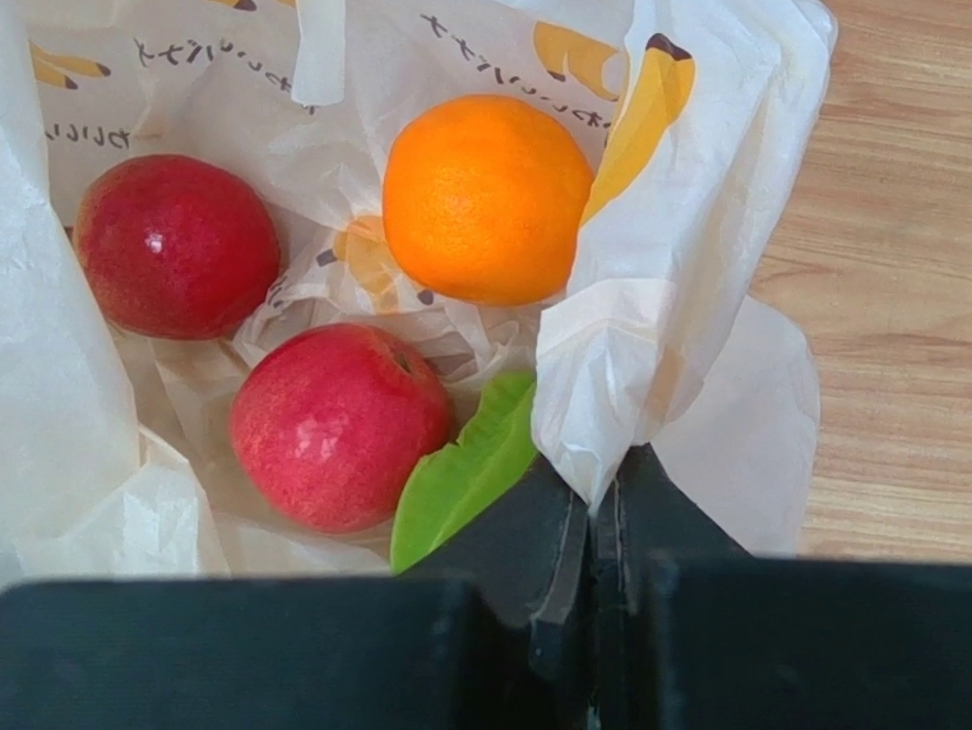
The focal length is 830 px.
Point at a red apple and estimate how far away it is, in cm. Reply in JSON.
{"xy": [177, 246], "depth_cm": 30.8}
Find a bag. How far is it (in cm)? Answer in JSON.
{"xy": [47, 29], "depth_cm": 28.9}
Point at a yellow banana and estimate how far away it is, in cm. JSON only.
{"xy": [653, 106], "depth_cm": 13.0}
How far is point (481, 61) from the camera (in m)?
0.273
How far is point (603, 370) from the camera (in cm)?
11.1
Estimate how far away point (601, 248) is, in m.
0.121
